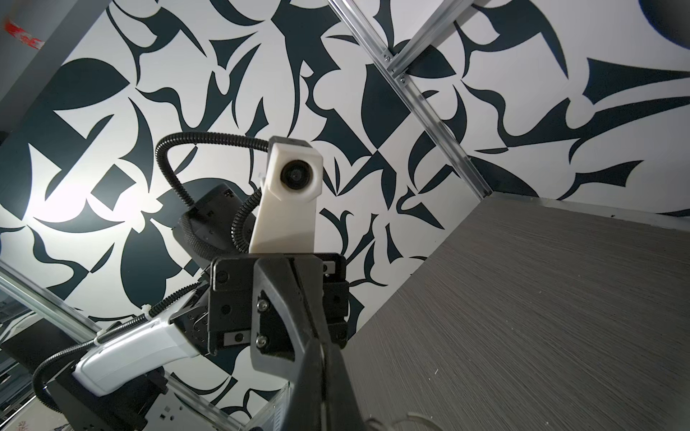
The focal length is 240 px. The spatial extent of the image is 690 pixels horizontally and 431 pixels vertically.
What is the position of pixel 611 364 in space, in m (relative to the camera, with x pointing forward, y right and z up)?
(0.284, 0.334, -0.160)

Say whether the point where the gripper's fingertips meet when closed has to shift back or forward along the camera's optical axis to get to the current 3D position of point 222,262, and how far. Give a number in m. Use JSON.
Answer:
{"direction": "forward", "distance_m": 0.059}

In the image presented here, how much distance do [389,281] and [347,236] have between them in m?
0.19

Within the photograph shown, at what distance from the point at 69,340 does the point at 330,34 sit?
1.05 m

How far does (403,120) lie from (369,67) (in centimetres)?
15.4

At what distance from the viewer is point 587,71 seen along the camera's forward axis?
312 millimetres

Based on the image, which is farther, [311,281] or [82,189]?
[82,189]

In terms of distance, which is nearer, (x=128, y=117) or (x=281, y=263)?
(x=281, y=263)

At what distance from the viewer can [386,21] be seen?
20.76 inches

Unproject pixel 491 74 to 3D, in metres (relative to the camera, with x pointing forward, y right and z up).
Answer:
(0.422, 0.285, 0.237)

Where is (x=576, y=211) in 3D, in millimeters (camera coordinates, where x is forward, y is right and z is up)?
(458, 471, 14)

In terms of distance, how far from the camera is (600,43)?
282 mm

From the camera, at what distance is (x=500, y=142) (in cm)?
52.4

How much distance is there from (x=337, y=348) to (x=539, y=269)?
0.49 metres

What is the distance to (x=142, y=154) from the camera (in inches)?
23.40

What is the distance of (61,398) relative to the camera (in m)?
0.30

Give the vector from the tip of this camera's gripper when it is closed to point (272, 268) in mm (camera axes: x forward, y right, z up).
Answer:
(54, -34, 22)

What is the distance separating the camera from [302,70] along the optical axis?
60.2cm

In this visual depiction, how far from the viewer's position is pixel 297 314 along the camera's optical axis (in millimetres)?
119

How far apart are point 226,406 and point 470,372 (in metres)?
0.75

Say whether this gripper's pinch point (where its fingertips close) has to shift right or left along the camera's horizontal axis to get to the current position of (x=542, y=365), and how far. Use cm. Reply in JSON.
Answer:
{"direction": "right", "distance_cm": 29.4}

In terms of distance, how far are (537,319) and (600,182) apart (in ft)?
0.81

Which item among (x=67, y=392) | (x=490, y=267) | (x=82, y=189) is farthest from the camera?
(x=82, y=189)

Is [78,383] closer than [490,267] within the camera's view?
Yes

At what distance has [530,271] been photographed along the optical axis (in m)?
0.43

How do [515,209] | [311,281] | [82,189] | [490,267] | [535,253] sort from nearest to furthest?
[311,281], [535,253], [490,267], [515,209], [82,189]

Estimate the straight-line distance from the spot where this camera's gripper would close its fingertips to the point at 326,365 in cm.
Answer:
1.8
